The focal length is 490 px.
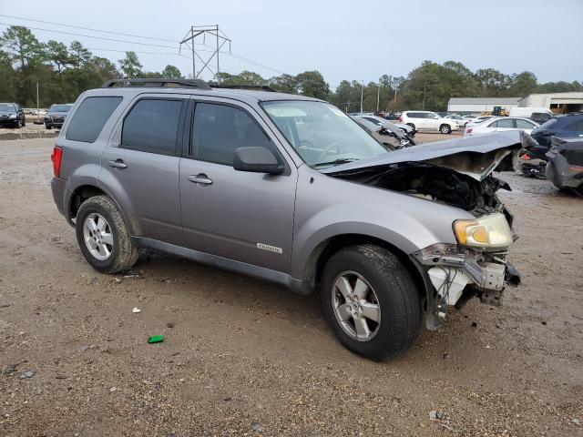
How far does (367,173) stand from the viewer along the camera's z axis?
353cm

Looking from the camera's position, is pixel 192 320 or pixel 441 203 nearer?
pixel 441 203

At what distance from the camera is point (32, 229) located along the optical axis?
22.0 feet

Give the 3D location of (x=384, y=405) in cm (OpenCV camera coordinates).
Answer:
(56, 112, 294)

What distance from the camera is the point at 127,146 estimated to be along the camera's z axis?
4.65m

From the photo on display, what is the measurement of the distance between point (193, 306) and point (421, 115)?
35473 mm

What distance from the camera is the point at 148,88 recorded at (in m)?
4.71

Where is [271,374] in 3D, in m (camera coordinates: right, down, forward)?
(-0.13, 1.04, 3.25)

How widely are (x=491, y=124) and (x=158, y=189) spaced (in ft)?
69.9

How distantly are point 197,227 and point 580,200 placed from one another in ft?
27.8

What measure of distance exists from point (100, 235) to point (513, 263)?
14.7 ft

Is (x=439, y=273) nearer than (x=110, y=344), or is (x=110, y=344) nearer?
(x=439, y=273)

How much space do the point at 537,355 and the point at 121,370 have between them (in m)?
2.93

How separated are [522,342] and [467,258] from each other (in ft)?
3.97

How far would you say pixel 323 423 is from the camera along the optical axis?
9.09ft

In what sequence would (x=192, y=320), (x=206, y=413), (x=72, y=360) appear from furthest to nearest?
(x=192, y=320)
(x=72, y=360)
(x=206, y=413)

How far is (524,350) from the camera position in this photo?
3.62 m

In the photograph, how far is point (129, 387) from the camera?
3.09 meters

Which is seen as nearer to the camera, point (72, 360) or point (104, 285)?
point (72, 360)

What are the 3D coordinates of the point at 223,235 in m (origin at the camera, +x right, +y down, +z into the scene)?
(-0.55, 0.14, 3.99)

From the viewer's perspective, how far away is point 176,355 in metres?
3.48

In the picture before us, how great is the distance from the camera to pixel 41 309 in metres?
4.19

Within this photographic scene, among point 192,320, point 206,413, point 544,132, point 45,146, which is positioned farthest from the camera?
point 45,146
